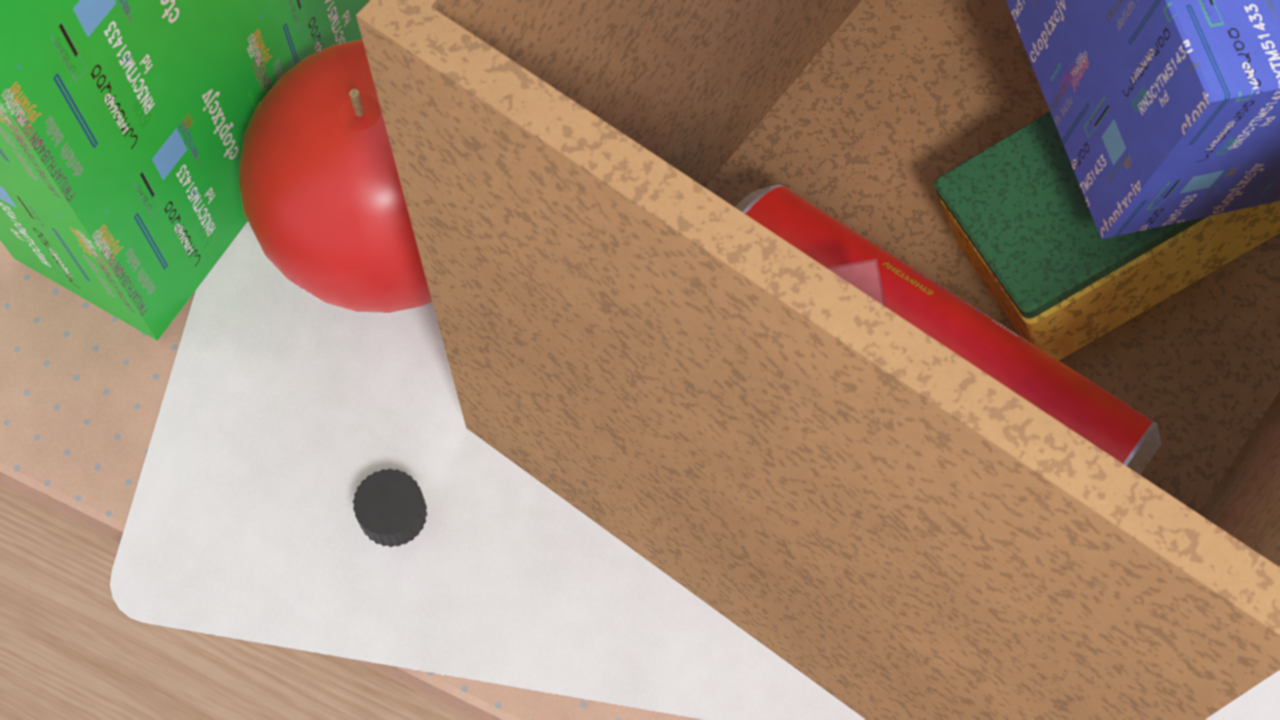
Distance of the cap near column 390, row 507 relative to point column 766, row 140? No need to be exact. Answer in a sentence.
From point column 766, row 140 to the cap near column 390, row 507 it is 17 cm.
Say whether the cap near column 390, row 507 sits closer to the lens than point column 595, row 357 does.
no
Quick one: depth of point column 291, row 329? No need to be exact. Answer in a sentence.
The distance from the camera to point column 291, row 329 is 54 cm.
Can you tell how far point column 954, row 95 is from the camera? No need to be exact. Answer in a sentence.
From the look of it, point column 954, row 95 is 57 cm from the camera.
